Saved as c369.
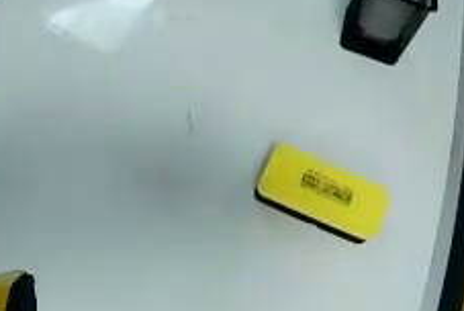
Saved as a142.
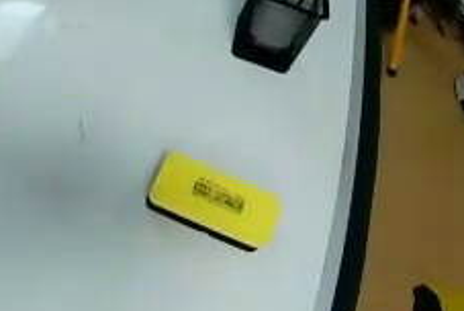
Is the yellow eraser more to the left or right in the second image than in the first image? left
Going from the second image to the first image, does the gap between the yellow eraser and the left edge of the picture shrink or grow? grow
